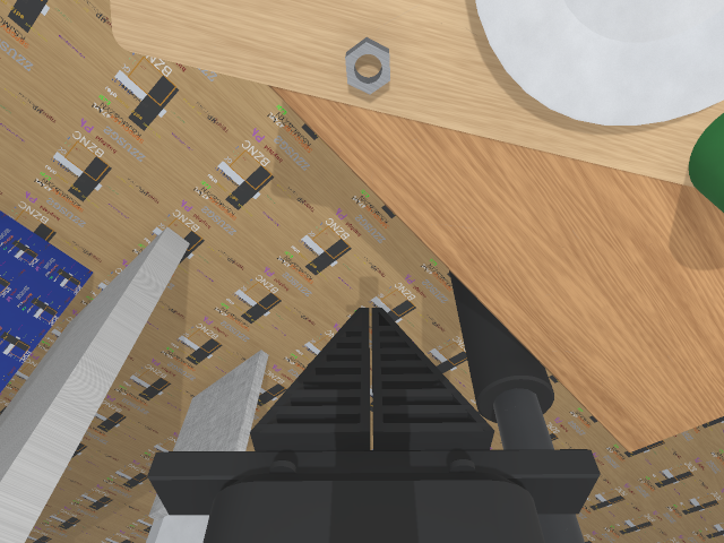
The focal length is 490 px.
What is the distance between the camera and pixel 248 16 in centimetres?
35.4

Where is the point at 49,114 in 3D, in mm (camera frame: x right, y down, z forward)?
(-773, -387, 1208)

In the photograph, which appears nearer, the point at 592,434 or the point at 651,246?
the point at 651,246

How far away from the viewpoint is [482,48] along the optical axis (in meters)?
0.364

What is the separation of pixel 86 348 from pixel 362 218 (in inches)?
29.09

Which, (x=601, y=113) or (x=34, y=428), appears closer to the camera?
(x=601, y=113)

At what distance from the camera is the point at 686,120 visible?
0.392m

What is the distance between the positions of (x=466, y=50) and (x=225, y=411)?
1.445 metres

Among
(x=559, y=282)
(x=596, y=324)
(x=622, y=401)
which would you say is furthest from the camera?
(x=622, y=401)

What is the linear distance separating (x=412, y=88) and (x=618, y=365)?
40.4cm

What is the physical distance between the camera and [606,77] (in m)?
0.363

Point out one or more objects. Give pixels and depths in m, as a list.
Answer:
- nut (368,82): 0.367 m

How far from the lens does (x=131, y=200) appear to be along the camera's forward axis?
1.347 metres

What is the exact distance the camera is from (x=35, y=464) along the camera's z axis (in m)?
0.820

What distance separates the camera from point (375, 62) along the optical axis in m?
0.371

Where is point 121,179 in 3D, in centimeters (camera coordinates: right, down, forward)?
(-64.3, -24.7, 130.8)

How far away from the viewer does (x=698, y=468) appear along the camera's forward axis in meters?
2.051

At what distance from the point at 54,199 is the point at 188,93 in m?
0.521
